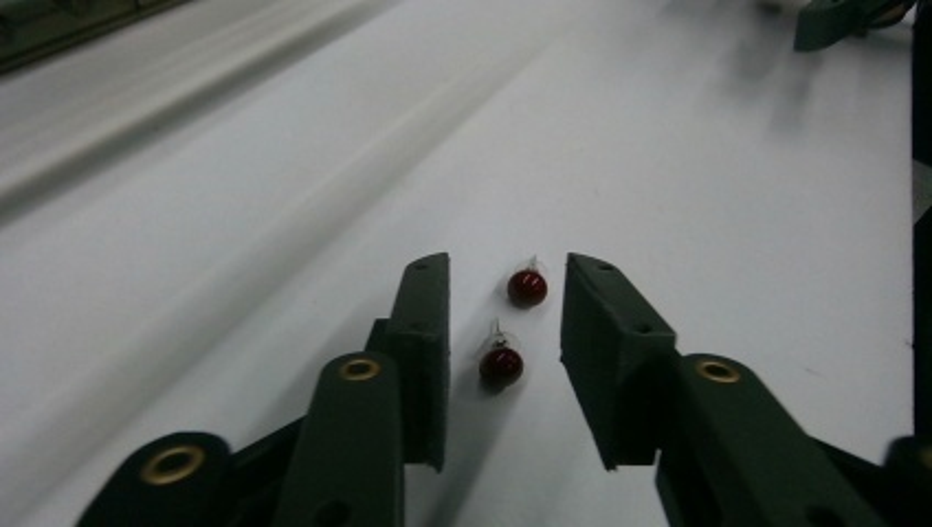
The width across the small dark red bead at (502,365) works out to 1.1cm.
